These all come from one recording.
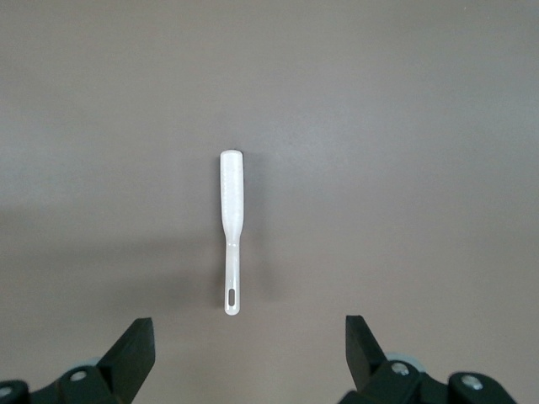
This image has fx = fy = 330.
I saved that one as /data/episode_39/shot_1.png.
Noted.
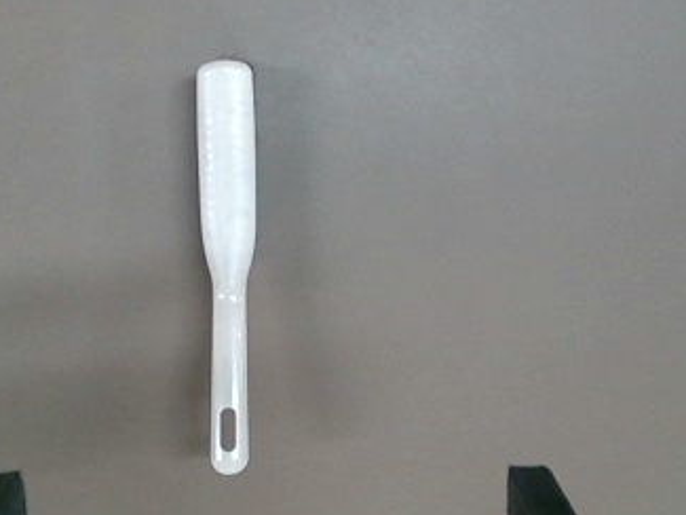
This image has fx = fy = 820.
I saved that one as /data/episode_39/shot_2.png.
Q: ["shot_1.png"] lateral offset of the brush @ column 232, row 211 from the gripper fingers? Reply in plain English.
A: 5.3 centimeters left, approximately.
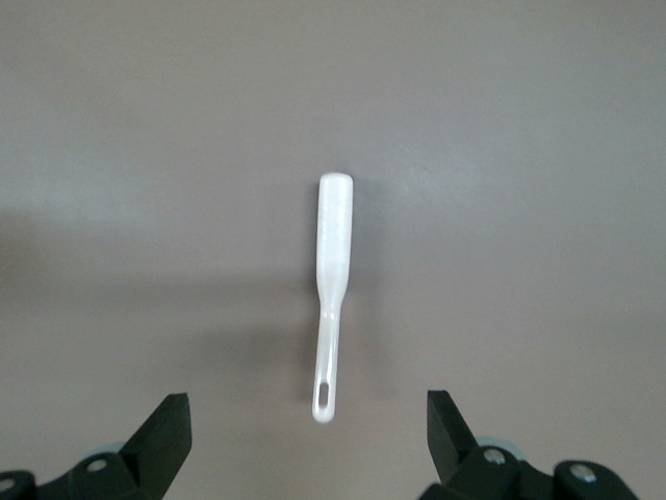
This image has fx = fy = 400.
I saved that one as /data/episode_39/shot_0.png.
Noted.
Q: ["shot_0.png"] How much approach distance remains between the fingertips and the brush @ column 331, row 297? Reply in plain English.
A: I'd say 30.4 centimeters.
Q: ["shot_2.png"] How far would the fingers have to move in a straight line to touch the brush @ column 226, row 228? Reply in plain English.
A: About 40.5 centimeters.
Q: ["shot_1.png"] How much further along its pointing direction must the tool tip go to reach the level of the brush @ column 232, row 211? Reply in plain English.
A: Something like 40.2 centimeters.
